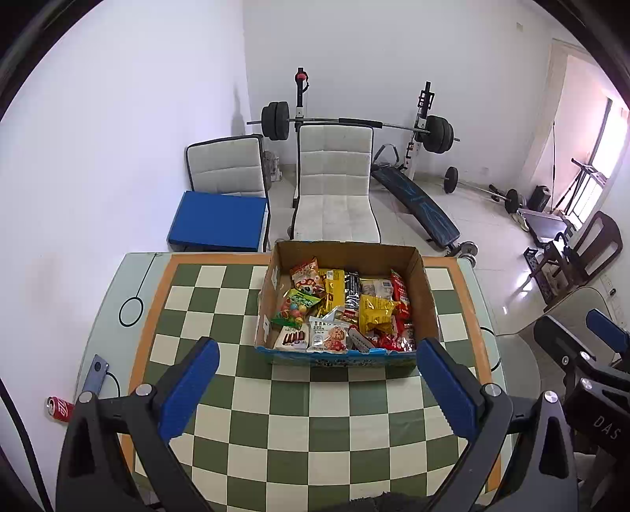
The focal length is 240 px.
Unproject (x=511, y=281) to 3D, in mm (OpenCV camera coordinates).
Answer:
(1463, 129, 1418)

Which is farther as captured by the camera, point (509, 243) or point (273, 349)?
point (509, 243)

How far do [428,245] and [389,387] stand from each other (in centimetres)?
140.8

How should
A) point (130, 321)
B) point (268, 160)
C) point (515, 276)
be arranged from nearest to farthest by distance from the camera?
1. point (130, 321)
2. point (515, 276)
3. point (268, 160)

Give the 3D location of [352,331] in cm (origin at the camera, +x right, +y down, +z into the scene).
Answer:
(6.4, 12.9, 45.7)

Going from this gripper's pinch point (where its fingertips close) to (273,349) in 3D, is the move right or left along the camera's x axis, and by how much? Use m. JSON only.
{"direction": "left", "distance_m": 0.078}

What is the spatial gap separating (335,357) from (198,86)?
138.4 centimetres

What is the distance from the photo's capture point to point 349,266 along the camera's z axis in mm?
581

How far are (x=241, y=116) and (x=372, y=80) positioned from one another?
1.10m

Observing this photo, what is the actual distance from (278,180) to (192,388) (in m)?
2.25

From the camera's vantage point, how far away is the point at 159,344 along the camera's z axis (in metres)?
0.47

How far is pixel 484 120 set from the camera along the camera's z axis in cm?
157.3

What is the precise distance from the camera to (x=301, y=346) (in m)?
0.42

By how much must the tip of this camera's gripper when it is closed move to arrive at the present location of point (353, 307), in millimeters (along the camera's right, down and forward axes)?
(74, 55, 380)

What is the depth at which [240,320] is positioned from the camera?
20.85 inches

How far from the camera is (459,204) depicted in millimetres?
1967

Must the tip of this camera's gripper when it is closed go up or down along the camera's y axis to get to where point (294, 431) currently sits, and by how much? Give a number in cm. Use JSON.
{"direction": "down", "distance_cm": 28.1}

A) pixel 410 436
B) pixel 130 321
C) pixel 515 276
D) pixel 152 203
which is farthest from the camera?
pixel 515 276

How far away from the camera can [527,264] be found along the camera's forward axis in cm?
152.0

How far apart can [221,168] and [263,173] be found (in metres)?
0.22

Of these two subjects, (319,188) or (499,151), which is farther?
(499,151)

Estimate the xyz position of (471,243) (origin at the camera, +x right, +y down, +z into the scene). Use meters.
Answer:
(1.083, -0.148, 1.477)

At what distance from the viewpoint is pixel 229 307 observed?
0.55 m

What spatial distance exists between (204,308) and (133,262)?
361mm

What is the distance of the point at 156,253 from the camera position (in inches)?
25.89

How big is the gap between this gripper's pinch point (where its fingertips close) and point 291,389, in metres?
0.38

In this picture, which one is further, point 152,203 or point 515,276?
point 515,276
